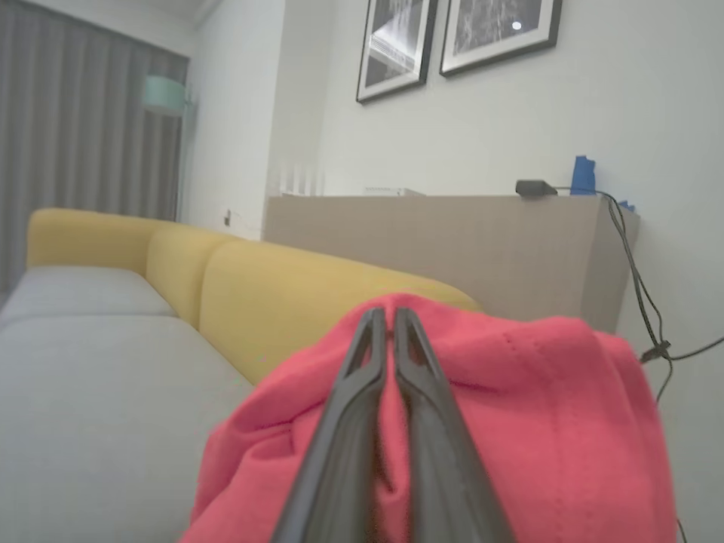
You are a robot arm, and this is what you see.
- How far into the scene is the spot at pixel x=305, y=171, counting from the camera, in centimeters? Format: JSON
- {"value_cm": 193.7}
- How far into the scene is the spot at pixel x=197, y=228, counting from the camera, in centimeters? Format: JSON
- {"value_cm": 196.4}
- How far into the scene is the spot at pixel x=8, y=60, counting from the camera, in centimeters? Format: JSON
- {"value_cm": 258.0}
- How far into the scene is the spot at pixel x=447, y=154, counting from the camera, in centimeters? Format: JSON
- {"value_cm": 133.0}
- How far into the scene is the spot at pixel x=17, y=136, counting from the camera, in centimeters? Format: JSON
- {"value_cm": 265.3}
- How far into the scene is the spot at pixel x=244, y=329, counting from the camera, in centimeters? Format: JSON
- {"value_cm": 111.9}
